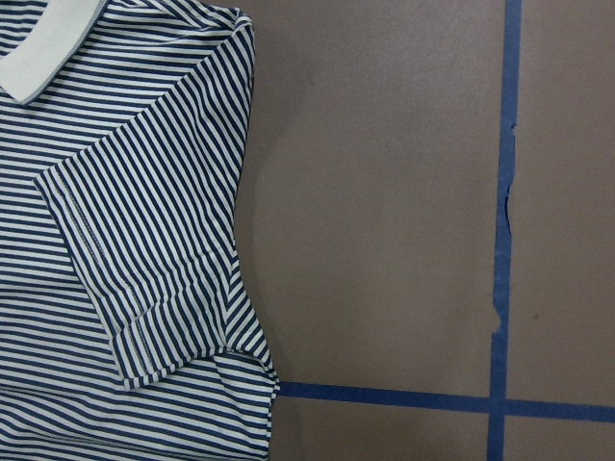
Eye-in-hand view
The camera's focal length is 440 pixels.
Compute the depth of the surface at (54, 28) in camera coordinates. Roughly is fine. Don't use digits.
Thirty-one centimetres
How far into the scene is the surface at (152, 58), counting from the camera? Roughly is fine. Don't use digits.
Thirty-one centimetres
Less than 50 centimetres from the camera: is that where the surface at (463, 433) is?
Yes
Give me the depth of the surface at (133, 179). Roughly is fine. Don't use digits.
Thirty-one centimetres
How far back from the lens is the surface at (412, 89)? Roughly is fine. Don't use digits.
Twenty-nine centimetres
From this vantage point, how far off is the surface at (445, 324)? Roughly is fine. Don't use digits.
Twenty-eight centimetres
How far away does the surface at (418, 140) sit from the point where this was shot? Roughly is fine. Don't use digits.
Twenty-nine centimetres
